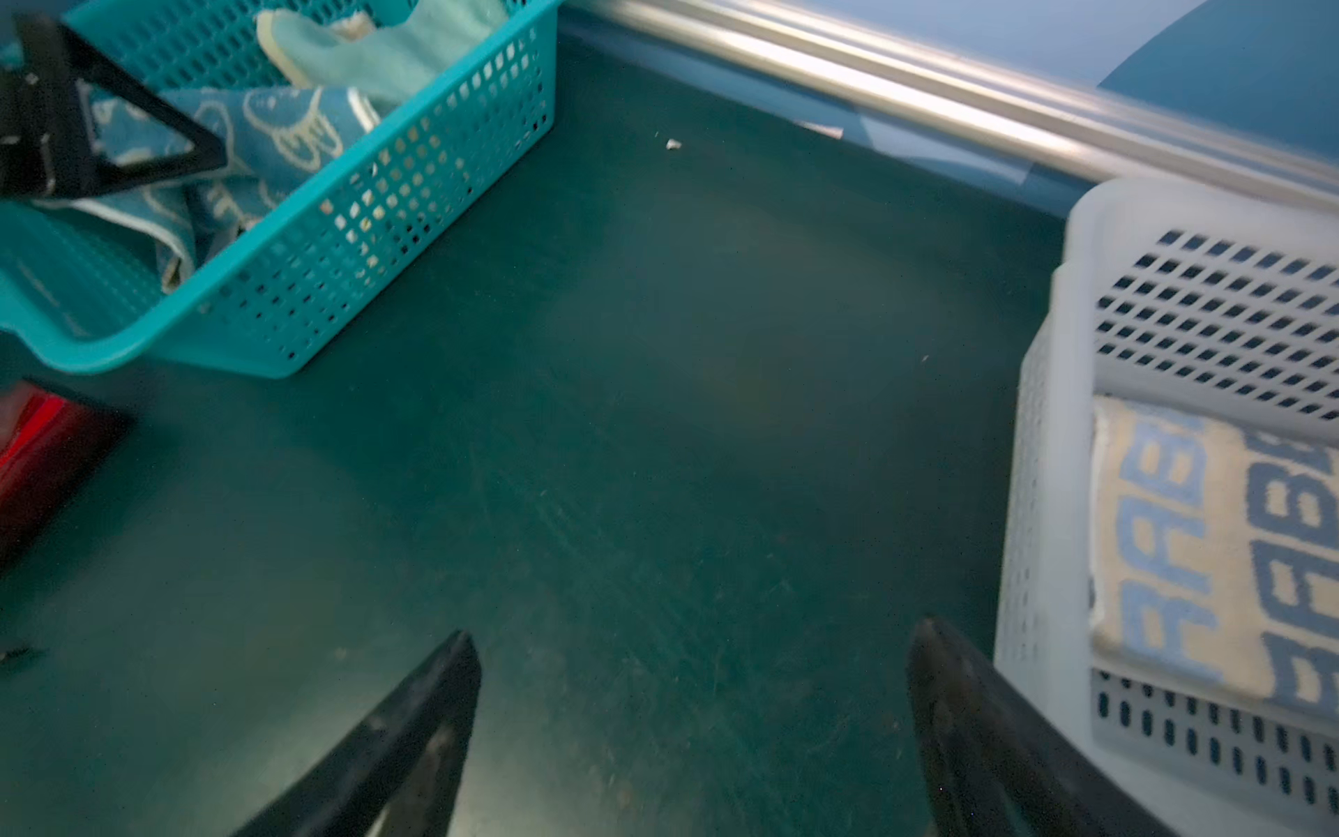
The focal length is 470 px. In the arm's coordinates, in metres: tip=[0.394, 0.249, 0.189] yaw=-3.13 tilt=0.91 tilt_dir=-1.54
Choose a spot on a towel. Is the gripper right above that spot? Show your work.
Towel: pixel (286, 129)
Where the gripper would land: (677, 635)
Error right in the picture ≈ -0.238 m
Error up in the picture ≈ 0.265 m
Picture right, in the arm's axes = (cos(yaw), sin(yaw)) = (cos(-3.13), sin(-3.13)) = (-1.000, -0.012)
Picture up, in the arm's axes = (-sin(yaw), cos(yaw)) = (0.012, -1.000)
Move = error right * picture right + error up * picture up = -0.238 * (-1.000, -0.012) + 0.265 * (0.012, -1.000) = (0.241, -0.262) m
Target = tip + move = (0.394, 0.249) + (0.241, -0.262) = (0.635, -0.013) m
Length of the move = sqrt(0.241^2 + (-0.262)^2) = 0.356 m
Lined up (within 0.02 m)? 0.356 >= 0.02, so no
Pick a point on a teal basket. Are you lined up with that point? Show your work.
Teal basket: pixel (272, 298)
Where the gripper would land: (677, 635)
Error right in the picture ≈ -0.224 m
Error up in the picture ≈ 0.161 m
Picture right, in the arm's axes = (cos(yaw), sin(yaw)) = (cos(-3.13), sin(-3.13)) = (-1.000, -0.012)
Picture up, in the arm's axes = (-sin(yaw), cos(yaw)) = (0.012, -1.000)
Move = error right * picture right + error up * picture up = -0.224 * (-1.000, -0.012) + 0.161 * (0.012, -1.000) = (0.226, -0.158) m
Target = tip + move = (0.394, 0.249) + (0.226, -0.158) = (0.620, 0.091) m
Length of the move = sqrt(0.226^2 + (-0.158)^2) = 0.276 m
Lined up (within 0.02 m)? 0.276 >= 0.02, so no
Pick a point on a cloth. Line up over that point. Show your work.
Cloth: pixel (1215, 510)
Where the gripper would land: (677, 635)
Error right in the picture ≈ 0.275 m
Error up in the picture ≈ 0.050 m
Picture right, in the arm's axes = (cos(yaw), sin(yaw)) = (cos(-3.13), sin(-3.13)) = (-1.000, -0.012)
Picture up, in the arm's axes = (-sin(yaw), cos(yaw)) = (0.012, -1.000)
Move = error right * picture right + error up * picture up = 0.275 * (-1.000, -0.012) + 0.050 * (0.012, -1.000) = (-0.274, -0.053) m
Target = tip + move = (0.394, 0.249) + (-0.274, -0.053) = (0.120, 0.196) m
Length of the move = sqrt((-0.274)^2 + (-0.053)^2) = 0.279 m
Lined up before the move (within 0.02 m)? 0.279 >= 0.02, so no
